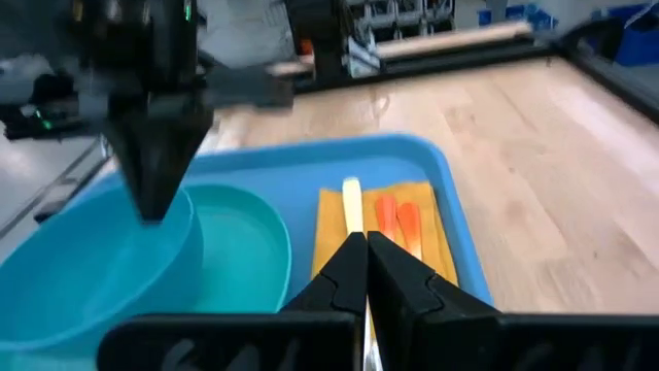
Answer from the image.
Estimate depth: the surface at [80, 276]. Report lengths in centimeters. Format: JSON

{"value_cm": 27.6}

Estimate depth: the surface at [144, 107]. Report lengths in centimeters. Format: JSON

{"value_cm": 20.7}

Estimate depth: the surface at [10, 276]. Report lengths in centimeters. Format: JSON

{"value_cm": 24.3}

Estimate depth: the surface at [283, 41]. Report lengths in centimeters. Format: JSON

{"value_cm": 263.1}

